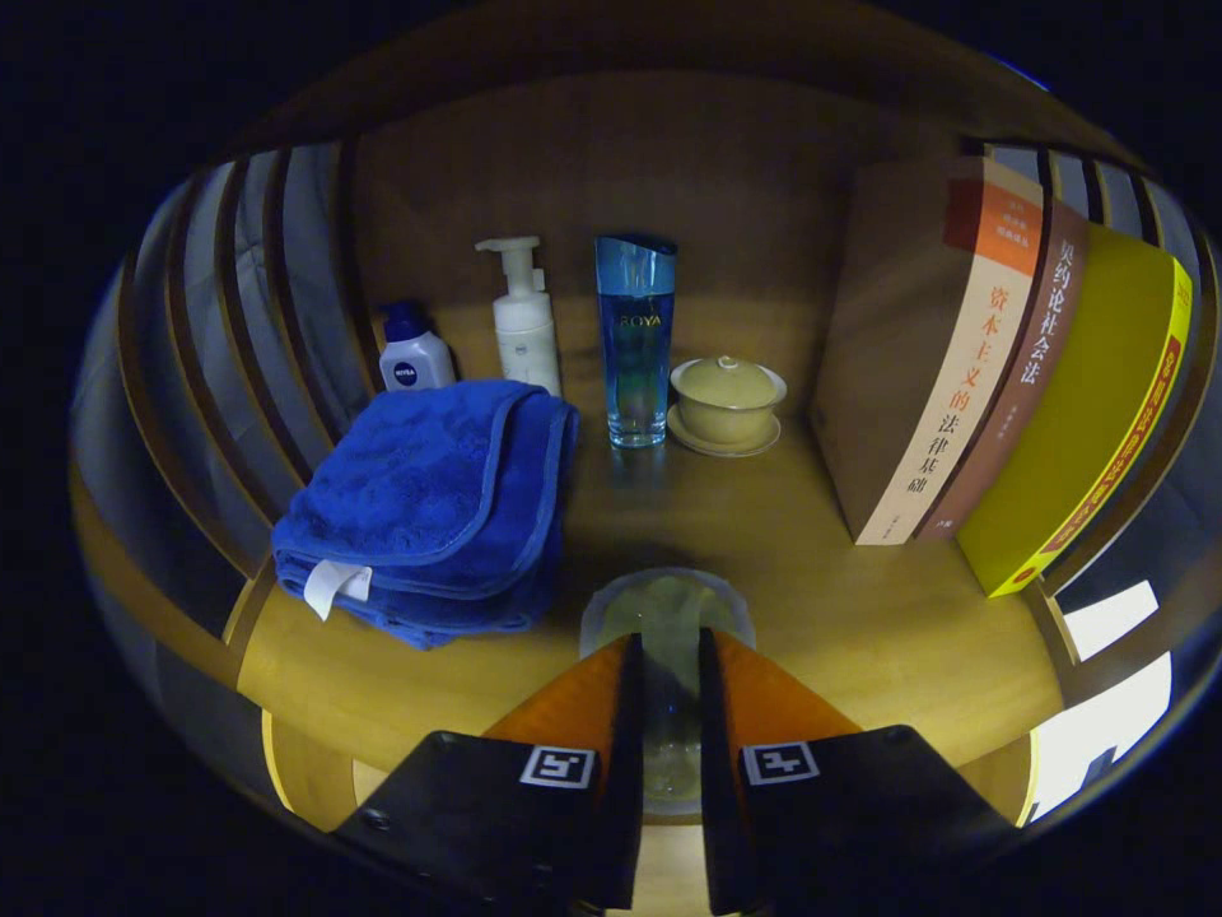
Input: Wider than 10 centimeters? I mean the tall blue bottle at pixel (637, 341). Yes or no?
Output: no
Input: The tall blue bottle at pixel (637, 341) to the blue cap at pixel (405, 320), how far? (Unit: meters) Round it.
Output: roughly 0.21 meters
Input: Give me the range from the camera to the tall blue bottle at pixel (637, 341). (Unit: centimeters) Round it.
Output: Around 28 centimeters.
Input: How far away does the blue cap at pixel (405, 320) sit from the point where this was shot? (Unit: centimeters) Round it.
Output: Maybe 28 centimeters.
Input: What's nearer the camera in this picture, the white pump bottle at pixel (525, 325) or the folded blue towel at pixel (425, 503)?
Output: The folded blue towel, I think.
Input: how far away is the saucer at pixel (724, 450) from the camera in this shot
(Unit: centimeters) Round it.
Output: Roughly 32 centimeters from the viewpoint.
